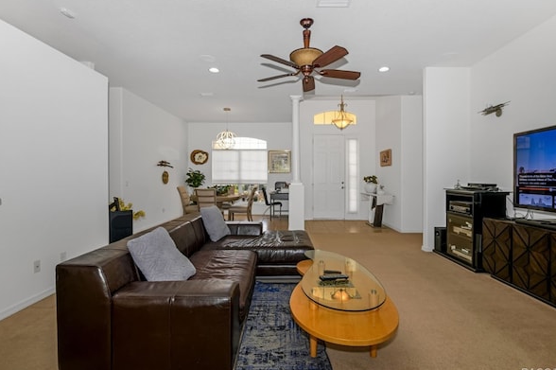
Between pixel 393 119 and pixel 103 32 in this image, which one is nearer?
pixel 103 32

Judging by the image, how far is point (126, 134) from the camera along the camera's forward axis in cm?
558

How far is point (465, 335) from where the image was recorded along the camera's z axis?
218 cm

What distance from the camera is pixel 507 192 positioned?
3520 mm

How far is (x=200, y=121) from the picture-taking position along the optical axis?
873 centimetres

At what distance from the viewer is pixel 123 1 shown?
2.68 m

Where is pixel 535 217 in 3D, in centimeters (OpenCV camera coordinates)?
(303, 38, 325)

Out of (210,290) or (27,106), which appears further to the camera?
(27,106)

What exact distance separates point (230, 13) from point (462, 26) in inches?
101

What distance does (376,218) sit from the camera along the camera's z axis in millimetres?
6477

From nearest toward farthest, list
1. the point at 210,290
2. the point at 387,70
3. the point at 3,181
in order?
the point at 210,290 → the point at 3,181 → the point at 387,70

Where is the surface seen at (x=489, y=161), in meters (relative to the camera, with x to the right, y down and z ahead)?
(3.06, -0.34, 4.00)

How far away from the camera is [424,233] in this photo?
4595mm

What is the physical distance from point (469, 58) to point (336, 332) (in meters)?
4.36

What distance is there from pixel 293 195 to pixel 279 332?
3.79 m

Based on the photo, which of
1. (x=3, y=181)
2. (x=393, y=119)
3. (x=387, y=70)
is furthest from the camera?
(x=393, y=119)

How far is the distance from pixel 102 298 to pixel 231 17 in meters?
2.78

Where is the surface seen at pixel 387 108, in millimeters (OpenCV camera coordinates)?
(2574, -1804, 6543)

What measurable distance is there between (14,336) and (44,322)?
0.74 ft

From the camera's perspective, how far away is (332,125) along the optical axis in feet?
24.1

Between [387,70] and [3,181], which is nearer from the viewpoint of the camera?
[3,181]

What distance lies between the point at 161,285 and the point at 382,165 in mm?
6193

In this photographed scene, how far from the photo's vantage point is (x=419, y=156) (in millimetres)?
5961
